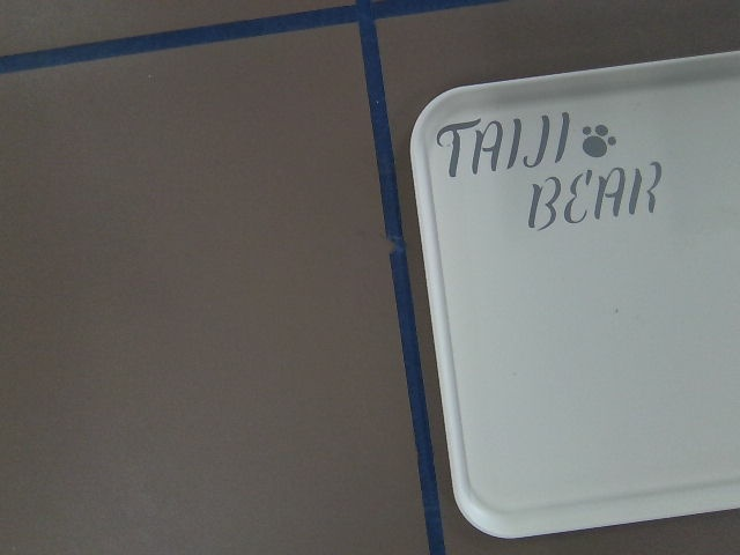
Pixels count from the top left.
The distance from the camera to the point at (x=488, y=519) is 32.8cm.
Judging by eye, the point at (x=171, y=68) is 31.7cm from the camera.
The distance between the lens and the point at (x=465, y=331) is 32.5cm.
The estimated depth of the point at (x=664, y=127) from the camera is 31.6cm.
The photo places the point at (x=434, y=239) at a depth of 32.0cm.
Measured from the camera, the point at (x=319, y=350) is 32.8cm away.
Measured in 3D, the distance from the point at (x=434, y=239) to the point at (x=664, y=127) is 15.0cm.
